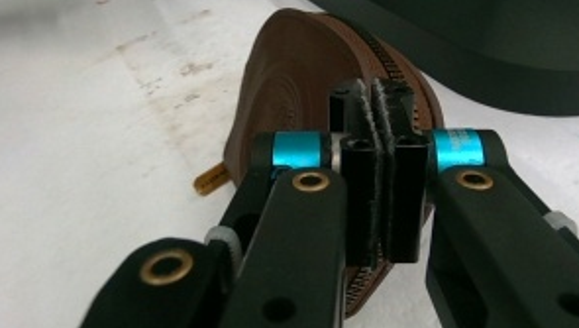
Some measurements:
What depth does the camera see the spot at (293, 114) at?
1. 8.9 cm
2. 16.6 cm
2
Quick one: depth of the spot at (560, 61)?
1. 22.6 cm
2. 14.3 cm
1
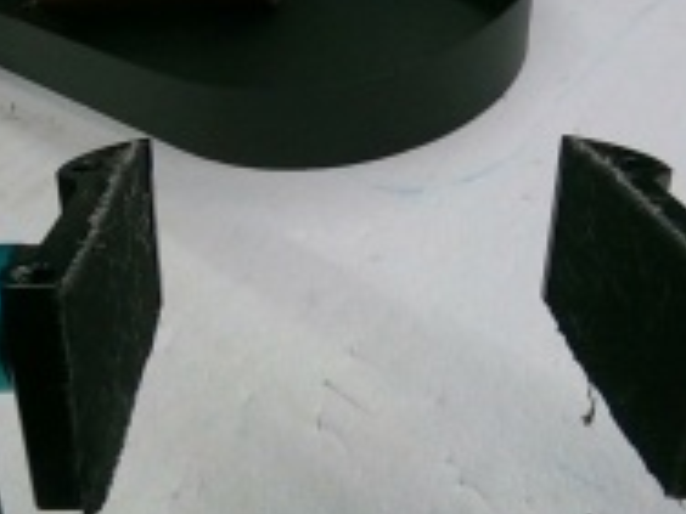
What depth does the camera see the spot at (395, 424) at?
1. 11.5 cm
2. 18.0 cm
2
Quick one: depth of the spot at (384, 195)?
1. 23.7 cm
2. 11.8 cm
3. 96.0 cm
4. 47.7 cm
1
